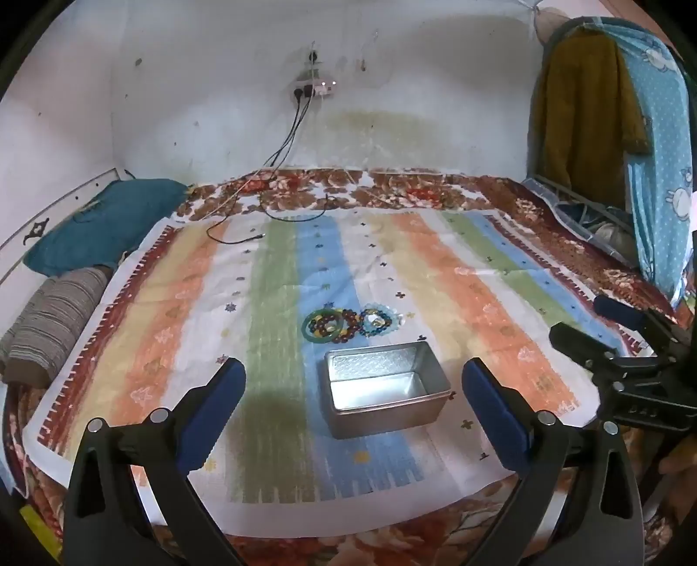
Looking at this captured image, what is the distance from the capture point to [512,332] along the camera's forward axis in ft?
1.479

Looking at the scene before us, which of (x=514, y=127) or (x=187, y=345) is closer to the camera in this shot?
(x=187, y=345)

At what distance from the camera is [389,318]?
18.61 inches

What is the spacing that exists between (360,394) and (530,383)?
282mm

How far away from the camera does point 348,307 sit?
0.494 meters

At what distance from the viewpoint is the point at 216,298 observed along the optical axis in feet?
1.594

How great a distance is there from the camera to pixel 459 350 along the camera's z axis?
0.413 meters

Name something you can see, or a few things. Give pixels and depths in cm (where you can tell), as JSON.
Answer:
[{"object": "striped bolster", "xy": [52, 322]}, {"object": "striped cloth", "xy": [436, 269], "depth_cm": 61.2}, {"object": "wall power strip", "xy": [318, 87], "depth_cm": 80.7}, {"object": "floral bedspread", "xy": [392, 191], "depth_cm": 99.9}, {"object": "teal pillow", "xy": [100, 221]}, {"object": "black cable", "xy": [238, 241]}]

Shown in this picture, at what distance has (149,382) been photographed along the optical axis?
30.5 centimetres

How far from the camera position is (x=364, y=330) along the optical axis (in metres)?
0.447

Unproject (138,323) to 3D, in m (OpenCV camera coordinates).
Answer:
(-0.428, 0.071, 0.405)

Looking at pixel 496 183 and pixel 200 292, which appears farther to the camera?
pixel 496 183

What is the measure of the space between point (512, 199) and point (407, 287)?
901 mm

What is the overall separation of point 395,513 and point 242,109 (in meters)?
1.250

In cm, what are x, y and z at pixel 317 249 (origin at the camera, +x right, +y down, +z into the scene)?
(-8.9, -9.6, 66.5)

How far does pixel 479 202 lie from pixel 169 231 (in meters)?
1.199

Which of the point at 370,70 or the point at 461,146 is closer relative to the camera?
the point at 370,70

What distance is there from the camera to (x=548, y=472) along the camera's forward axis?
0.042 metres
